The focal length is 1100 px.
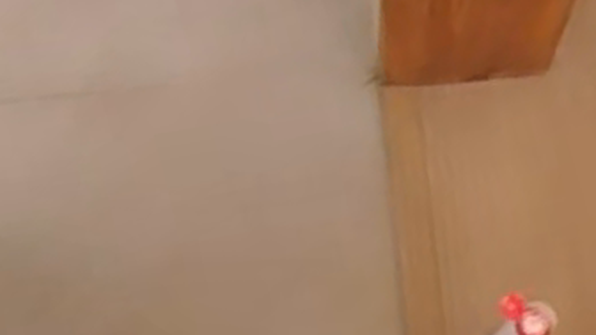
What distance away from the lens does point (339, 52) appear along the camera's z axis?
1.463 metres

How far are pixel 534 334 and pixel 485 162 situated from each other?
34.1cm

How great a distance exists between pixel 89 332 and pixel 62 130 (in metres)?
0.282

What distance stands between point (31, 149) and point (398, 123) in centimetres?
49.8

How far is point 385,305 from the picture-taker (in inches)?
52.97

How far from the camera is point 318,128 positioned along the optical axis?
144.5 cm

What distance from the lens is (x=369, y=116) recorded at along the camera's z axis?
1.429m

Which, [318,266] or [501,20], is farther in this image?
[318,266]

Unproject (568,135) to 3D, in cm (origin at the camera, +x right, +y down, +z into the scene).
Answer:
(33.4, -3.9, 133.5)

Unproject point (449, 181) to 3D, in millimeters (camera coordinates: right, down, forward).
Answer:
(191, 18, 1371)

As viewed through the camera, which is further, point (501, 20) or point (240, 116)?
point (240, 116)

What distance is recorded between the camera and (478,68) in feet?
4.480

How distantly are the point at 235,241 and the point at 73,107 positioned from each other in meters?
0.297

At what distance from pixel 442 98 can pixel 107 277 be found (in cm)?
48.8

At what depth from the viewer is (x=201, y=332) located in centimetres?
138.8

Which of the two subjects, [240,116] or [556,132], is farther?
[240,116]

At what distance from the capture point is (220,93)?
149.3 cm

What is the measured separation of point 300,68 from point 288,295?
12.06 inches

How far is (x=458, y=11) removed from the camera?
3.934 ft

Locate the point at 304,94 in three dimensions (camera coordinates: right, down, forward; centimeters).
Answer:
(0.8, -9.7, 146.0)

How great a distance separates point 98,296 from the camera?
142.5cm
